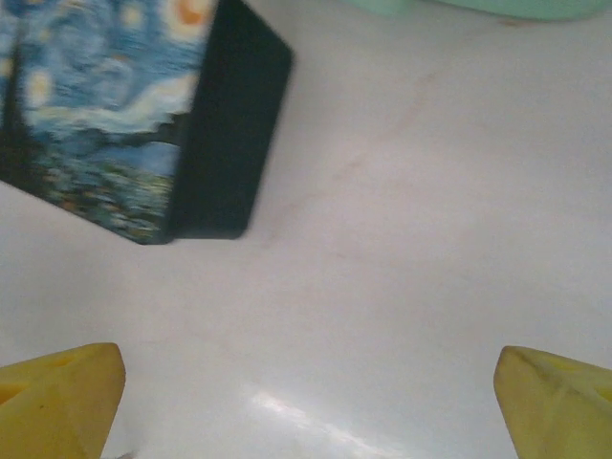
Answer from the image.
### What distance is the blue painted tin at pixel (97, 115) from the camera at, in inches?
I'd say 7.3 in.

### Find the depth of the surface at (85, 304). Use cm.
Estimated at 29.9 cm.

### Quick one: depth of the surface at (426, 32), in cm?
19.2 cm.

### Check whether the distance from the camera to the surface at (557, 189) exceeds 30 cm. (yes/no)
no

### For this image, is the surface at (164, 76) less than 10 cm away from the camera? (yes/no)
no

